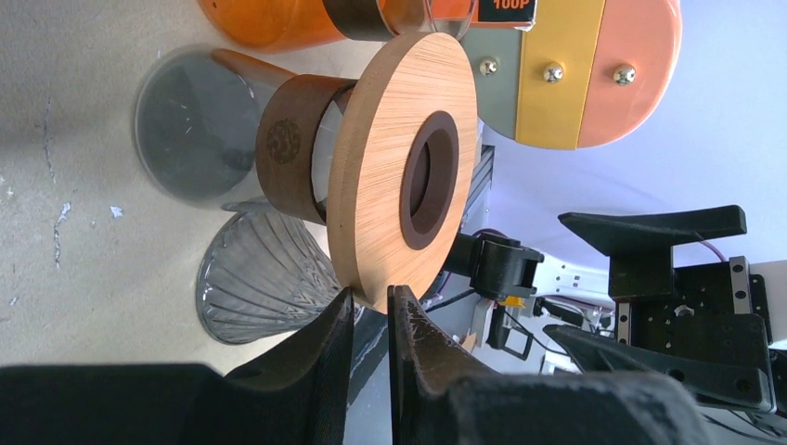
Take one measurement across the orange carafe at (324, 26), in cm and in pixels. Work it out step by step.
Physical size ≈ 13.9 cm
Endpoints: (216, 26), (467, 26)
Size in pixels = 467 − 216 = 251 px
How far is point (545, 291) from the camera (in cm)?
55.3
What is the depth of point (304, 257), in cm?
33.9
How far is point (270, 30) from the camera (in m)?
0.246
